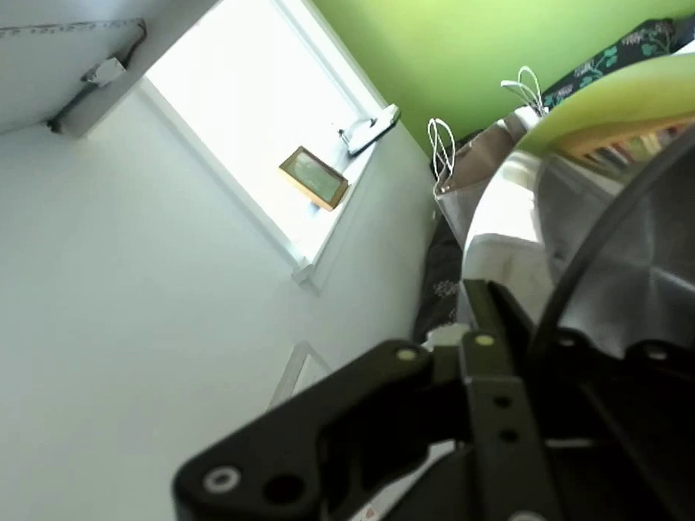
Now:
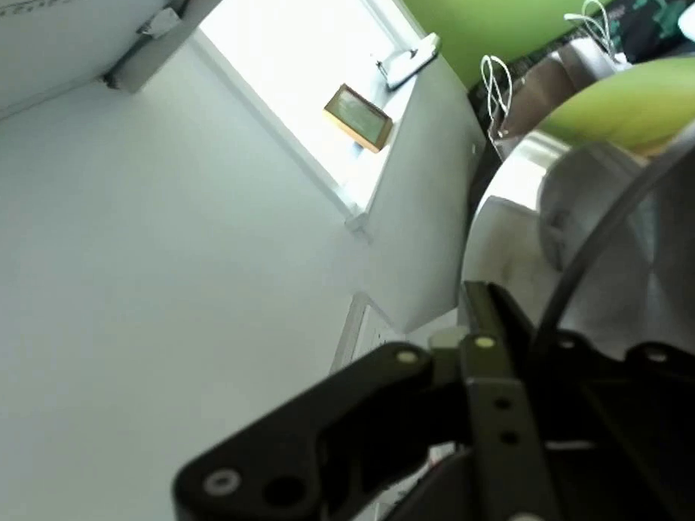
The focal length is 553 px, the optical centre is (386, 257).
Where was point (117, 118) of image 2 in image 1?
[57, 161]
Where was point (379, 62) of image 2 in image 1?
[341, 130]
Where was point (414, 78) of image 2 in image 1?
[373, 144]
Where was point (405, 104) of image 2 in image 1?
[363, 167]
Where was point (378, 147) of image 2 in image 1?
[332, 205]
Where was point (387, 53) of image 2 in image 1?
[349, 122]
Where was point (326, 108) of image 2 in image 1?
[282, 167]
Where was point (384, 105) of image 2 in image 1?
[343, 169]
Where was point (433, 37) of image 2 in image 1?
[393, 107]
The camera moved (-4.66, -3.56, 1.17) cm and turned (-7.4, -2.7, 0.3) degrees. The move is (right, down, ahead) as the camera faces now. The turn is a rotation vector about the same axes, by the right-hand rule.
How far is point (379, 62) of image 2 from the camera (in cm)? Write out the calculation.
Same point in image 1: (341, 130)
Lens distortion: small
Corrected for the turn = (341, 130) rotated by (7.4, 2.7, -0.3) degrees = (365, 53)
Disparity in x = 365 - 379 = -14 px
Pixels from centre = 365 - 386 = -21 px
Depth = (focal length × move right - pixels from centre × move ahead) / disparity = (553 × (-4.66) - (-21) × 1.17) / (-14) = (-2576.98 - (-24.57)) / (-14) = -2552.41 / (-14) = 182.3 cm
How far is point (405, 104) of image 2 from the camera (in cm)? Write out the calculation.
Same point in image 1: (363, 167)
Lens distortion: small
Corrected for the turn = (363, 167) rotated by (7.4, 2.7, -0.3) degrees = (388, 92)
Disparity in x = 388 - 405 = -17 px
Pixels from centre = 388 - 386 = 2 px
Depth = (focal length × move right - pixels from centre × move ahead) / disparity = (553 × (-4.66) - 2 × 1.17) / (-17) = (-2576.98 - 2.34) / (-17) = -2579.32 / (-17) = 151.7 cm
